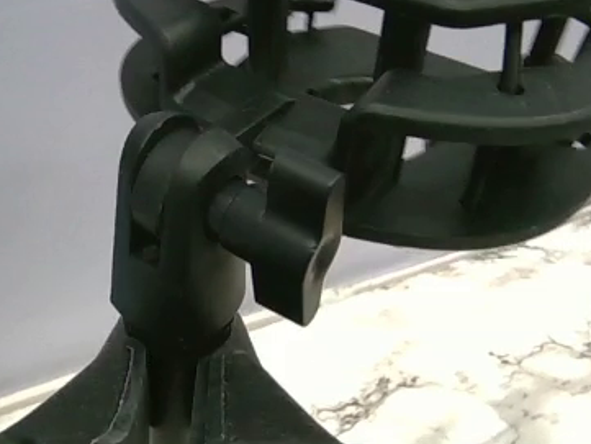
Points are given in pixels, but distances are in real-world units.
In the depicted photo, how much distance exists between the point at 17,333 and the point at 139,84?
0.815 feet

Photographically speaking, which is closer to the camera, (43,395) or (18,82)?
(18,82)

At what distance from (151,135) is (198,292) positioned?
0.026 m

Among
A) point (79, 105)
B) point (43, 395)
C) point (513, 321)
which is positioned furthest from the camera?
point (513, 321)

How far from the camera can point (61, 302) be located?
331mm

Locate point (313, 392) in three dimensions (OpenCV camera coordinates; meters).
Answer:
(0.011, 0.106, 0.398)

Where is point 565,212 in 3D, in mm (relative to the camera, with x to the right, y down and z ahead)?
(48, -2, 122)

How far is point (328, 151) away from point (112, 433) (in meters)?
0.056

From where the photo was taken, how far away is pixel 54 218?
29.2cm

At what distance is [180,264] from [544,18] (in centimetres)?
7.3

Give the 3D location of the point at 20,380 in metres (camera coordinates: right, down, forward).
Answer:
(-0.160, 0.092, 0.353)

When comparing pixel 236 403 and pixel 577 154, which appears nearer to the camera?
pixel 236 403

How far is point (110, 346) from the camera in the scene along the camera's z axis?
112 mm

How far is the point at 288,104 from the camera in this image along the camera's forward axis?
11.3cm

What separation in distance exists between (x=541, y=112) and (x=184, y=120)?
5.4cm

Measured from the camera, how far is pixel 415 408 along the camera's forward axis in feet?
1.333

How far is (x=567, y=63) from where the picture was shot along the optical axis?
114mm

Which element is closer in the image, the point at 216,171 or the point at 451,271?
the point at 216,171

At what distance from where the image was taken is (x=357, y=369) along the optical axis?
0.418 meters

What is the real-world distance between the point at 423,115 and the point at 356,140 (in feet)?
0.034

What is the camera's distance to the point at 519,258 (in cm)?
53.6

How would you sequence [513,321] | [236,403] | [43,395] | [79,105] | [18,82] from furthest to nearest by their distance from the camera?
[513,321] → [43,395] → [79,105] → [18,82] → [236,403]

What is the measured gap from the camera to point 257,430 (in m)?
0.080
